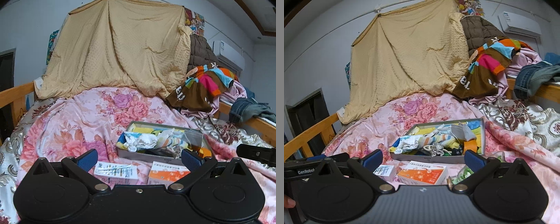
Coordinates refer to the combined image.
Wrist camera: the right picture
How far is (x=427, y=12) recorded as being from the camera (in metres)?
1.05

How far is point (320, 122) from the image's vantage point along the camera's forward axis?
1.970 ft

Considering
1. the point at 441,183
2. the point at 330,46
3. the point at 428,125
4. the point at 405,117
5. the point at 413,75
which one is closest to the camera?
the point at 441,183

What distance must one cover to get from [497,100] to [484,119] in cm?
15.8

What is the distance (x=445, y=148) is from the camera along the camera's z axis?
433 millimetres

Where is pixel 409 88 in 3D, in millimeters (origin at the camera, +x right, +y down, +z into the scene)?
(-108, -240, 951)

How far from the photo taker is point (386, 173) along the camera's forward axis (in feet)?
1.20

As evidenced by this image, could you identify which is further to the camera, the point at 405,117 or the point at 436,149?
the point at 405,117

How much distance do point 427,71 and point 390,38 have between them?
55.3 centimetres

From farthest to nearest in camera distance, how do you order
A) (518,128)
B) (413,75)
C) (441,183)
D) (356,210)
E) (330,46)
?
(330,46) → (413,75) → (518,128) → (441,183) → (356,210)

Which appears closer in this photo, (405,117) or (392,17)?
(405,117)

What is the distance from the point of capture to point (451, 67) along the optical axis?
0.94m

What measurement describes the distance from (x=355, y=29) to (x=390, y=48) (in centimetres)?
63.1

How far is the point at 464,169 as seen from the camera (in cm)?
29.7

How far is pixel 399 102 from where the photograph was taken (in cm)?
91.2

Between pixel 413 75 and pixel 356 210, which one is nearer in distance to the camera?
pixel 356 210

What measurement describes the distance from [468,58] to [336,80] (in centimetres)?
152.5

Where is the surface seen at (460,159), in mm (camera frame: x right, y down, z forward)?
(110, 120, 361)

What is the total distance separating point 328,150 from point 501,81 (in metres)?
0.91

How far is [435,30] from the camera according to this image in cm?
104.5

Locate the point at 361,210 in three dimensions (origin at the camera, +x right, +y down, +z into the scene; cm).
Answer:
(-2.4, 3.5, 3.6)

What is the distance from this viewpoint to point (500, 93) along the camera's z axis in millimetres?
582

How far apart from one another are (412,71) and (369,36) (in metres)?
0.74
